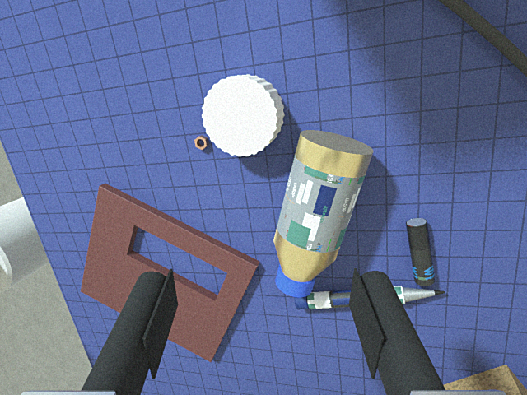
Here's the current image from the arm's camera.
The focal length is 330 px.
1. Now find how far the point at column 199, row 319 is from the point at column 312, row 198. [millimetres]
193
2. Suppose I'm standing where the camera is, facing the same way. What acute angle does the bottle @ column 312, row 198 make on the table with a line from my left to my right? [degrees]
78
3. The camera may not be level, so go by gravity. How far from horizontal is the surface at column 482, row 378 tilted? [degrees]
90
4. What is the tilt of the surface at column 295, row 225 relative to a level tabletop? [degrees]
26
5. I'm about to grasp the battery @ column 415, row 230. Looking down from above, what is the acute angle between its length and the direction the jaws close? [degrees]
74
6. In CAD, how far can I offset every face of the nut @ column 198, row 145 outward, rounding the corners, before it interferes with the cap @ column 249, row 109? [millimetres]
13
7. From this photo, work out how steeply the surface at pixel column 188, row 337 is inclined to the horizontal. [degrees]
0
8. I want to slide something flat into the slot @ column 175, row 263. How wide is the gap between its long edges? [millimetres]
37
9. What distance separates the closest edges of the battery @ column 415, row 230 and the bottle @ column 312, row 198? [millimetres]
42
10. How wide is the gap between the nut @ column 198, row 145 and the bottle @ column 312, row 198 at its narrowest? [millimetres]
74
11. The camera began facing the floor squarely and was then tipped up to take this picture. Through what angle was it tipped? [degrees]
26
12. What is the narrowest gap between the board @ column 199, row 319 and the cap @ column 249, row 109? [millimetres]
89
